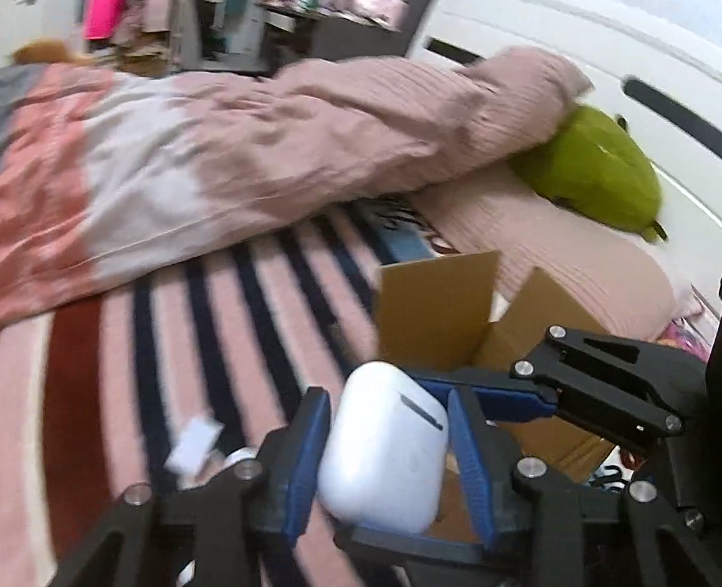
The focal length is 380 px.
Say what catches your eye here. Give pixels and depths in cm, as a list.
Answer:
- open cardboard box [453, 306]: 30.7 cm
- white earbud case [385, 452]: 9.7 cm
- green plush [597, 169]: 59.3 cm
- white headboard [671, 81]: 54.6 cm
- striped blanket [80, 374]: 30.5 cm

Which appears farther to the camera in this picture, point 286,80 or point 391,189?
point 286,80

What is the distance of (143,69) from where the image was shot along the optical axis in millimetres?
1861

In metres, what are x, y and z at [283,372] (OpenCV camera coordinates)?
(-0.080, 0.080, 0.381)

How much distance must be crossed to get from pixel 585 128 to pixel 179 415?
31.78 inches

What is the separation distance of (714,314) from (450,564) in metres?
0.847

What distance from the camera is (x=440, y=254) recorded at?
60.5 centimetres

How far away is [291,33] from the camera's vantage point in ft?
4.599

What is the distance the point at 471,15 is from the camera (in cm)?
101.8

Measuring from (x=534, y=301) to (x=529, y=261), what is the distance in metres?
0.255

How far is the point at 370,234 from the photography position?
2.001 ft

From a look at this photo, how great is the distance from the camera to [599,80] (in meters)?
0.706

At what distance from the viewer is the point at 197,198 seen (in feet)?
1.394

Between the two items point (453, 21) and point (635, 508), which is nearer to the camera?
point (635, 508)

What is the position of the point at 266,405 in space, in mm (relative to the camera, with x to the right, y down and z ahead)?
(-91, 107, 347)

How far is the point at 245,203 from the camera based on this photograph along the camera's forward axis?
457 millimetres

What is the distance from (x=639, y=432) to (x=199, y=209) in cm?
46.2

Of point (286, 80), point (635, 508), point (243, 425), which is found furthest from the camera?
point (286, 80)
